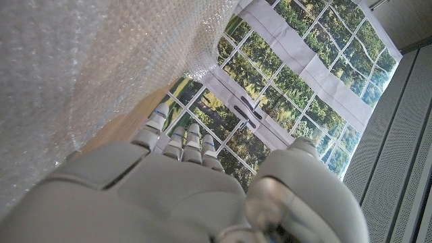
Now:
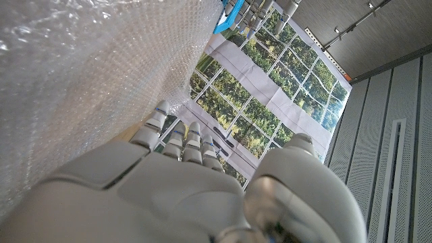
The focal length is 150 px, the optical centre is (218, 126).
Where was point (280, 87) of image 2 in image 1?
[316, 54]
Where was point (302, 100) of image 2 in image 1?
[340, 70]
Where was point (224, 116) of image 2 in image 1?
[252, 85]
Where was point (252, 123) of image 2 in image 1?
[282, 93]
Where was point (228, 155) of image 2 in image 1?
[255, 127]
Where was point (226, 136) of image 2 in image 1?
[254, 106]
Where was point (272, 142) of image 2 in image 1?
[304, 115]
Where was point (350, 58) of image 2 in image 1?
[398, 24]
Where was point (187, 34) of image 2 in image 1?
out of view
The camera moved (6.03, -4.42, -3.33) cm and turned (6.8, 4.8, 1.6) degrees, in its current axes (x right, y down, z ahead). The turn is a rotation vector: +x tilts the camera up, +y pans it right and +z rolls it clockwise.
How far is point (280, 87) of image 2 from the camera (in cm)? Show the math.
Same point in image 1: (316, 54)
Lens distortion: small, but non-square pixels can throw off triangulation
Estimated depth ≈ 81.6 cm
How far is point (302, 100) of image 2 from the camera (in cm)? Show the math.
Same point in image 1: (340, 70)
Lens distortion: small, but non-square pixels can throw off triangulation
Estimated depth ≈ 84.6 cm
